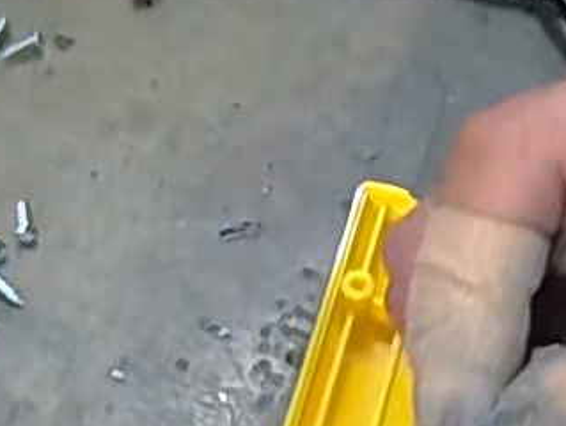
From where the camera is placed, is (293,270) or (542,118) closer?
(542,118)

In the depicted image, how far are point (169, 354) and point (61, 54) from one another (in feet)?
0.380

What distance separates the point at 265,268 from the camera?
11.68 inches

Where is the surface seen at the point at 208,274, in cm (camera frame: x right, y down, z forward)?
(-1.9, 1.6, 29.6)

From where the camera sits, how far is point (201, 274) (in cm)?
29.7

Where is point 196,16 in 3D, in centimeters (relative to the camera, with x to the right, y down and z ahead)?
(-2.8, -6.3, 36.2)

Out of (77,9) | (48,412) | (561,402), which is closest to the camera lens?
(561,402)

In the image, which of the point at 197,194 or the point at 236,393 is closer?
the point at 236,393

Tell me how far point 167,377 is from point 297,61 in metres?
0.116

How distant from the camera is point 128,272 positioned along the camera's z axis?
29.7 cm

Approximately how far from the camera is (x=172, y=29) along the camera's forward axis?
1.173 feet

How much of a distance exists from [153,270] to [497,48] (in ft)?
0.436

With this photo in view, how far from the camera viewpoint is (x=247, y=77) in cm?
34.3

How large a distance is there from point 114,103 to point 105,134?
0.012 m

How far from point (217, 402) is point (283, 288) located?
0.036m

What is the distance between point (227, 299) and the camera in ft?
0.955

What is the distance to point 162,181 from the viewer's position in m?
0.317

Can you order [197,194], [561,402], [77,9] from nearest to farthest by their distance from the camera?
[561,402]
[197,194]
[77,9]

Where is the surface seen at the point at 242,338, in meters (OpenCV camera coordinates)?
(-0.010, 0.031, 0.284)

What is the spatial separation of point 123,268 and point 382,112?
9.2 cm

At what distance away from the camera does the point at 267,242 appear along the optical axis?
0.302m

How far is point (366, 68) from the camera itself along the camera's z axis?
34.5 centimetres
